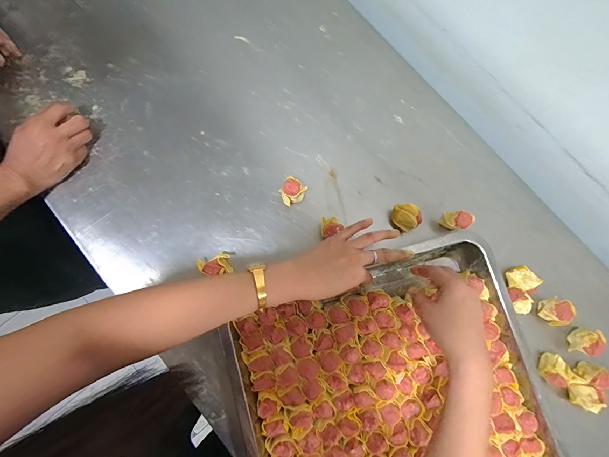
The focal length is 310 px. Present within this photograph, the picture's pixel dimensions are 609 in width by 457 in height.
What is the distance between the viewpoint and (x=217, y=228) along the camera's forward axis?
474mm

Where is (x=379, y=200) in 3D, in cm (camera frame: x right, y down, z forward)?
(12.2, -4.5, 50.4)

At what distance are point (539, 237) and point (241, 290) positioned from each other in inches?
19.50

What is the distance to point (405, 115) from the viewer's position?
1.704 ft

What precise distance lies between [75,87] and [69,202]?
0.197 metres

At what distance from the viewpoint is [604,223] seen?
53.8 centimetres

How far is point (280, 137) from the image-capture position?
509 millimetres

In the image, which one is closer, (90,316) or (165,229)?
(90,316)

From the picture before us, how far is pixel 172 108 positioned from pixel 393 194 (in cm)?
39.7

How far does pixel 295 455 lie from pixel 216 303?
0.794 feet

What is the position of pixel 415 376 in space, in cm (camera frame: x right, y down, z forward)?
(15.1, 20.1, 42.1)

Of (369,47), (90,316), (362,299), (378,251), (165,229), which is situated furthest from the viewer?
(369,47)

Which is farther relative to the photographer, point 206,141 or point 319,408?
point 206,141

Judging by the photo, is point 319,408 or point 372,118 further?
point 372,118

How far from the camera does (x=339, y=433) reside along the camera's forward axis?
40.8 cm

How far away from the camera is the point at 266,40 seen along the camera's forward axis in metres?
0.540

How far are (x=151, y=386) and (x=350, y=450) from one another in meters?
0.463

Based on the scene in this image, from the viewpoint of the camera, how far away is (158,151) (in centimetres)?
50.3

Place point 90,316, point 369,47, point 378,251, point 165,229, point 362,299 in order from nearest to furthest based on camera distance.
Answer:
point 90,316 → point 378,251 → point 362,299 → point 165,229 → point 369,47

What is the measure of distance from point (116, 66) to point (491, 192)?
0.660 m

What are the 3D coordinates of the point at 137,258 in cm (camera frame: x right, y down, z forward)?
(-25.3, 4.5, 46.8)

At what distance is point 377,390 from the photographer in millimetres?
418

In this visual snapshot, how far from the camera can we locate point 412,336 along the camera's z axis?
429 millimetres
